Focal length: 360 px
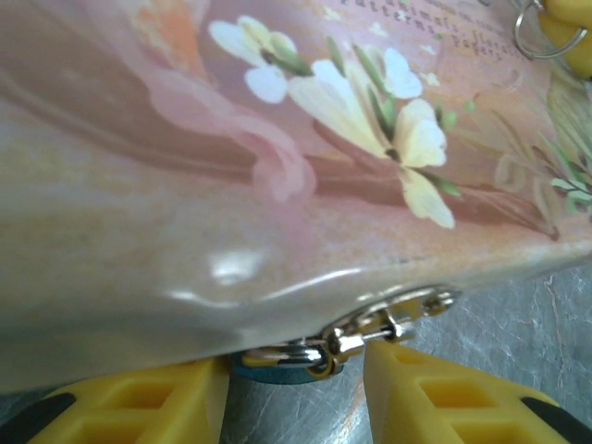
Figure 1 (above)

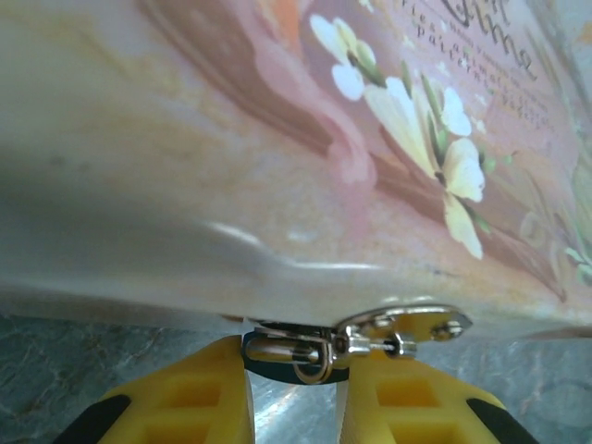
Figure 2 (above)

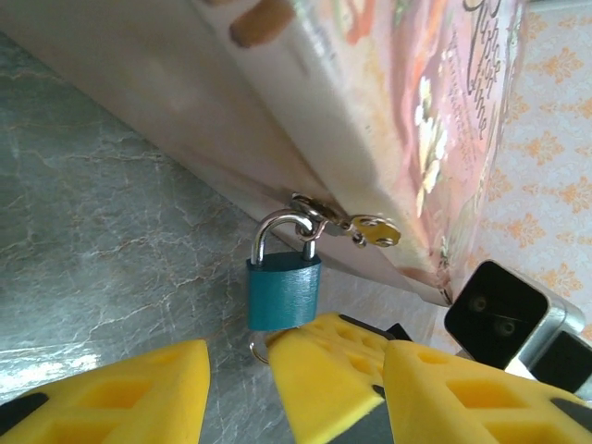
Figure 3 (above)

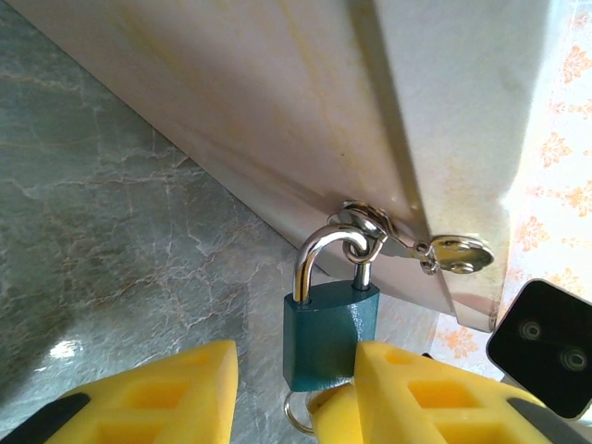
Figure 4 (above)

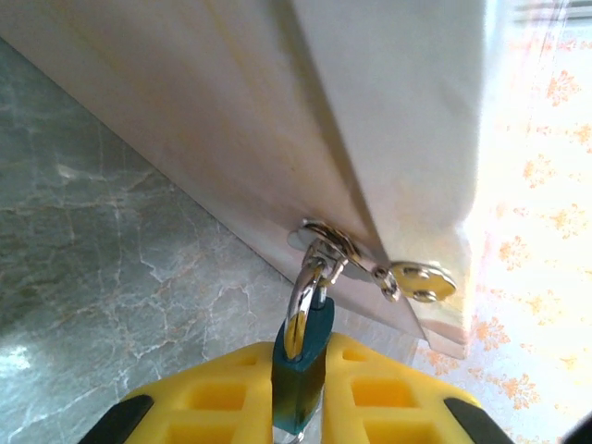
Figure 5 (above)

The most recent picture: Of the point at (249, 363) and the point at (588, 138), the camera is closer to the point at (249, 363).
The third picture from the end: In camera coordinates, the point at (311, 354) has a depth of 5 inches.
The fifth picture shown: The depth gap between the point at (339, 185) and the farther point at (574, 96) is 21 inches.
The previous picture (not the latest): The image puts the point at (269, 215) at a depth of 5 inches.
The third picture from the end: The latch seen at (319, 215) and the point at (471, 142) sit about 3 inches from each other.
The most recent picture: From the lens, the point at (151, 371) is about 5 inches away.
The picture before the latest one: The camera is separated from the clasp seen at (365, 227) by 3 inches.
